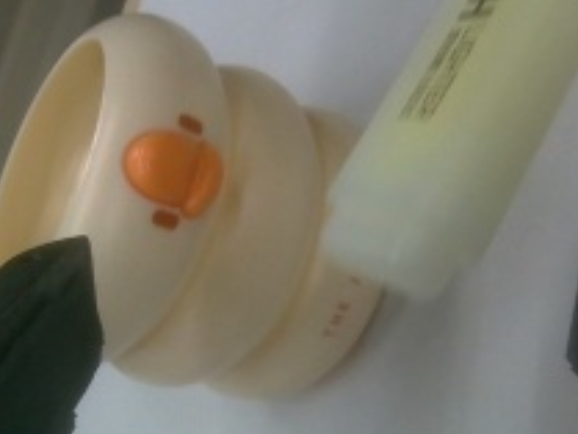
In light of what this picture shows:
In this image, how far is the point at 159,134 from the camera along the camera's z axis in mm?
133

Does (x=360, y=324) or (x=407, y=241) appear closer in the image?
(x=407, y=241)

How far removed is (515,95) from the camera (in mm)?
84

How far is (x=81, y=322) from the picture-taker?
88 millimetres

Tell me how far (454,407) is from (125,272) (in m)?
0.09

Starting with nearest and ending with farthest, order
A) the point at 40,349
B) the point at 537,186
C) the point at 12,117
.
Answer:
the point at 40,349 < the point at 537,186 < the point at 12,117

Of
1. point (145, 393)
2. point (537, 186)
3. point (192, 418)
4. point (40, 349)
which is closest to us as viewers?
point (40, 349)

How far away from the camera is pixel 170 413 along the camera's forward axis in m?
0.26

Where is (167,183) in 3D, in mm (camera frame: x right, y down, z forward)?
(-27, -7, 131)

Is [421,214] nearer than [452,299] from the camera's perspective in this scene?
Yes

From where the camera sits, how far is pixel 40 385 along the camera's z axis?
0.07 m

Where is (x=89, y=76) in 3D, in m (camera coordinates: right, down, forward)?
(-0.064, -0.045, 0.191)

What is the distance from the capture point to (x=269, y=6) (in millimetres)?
303

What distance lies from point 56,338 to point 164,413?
0.19 m

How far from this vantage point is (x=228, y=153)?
14.7 cm

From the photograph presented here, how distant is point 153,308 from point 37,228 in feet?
0.24

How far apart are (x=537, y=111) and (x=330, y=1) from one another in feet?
0.64

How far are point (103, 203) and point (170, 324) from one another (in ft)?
0.13

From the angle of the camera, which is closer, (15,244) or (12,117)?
(15,244)

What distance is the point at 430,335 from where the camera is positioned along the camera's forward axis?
173 mm

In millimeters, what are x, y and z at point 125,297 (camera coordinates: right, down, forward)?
(-38, 19, 139)

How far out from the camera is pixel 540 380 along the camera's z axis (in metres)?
0.15
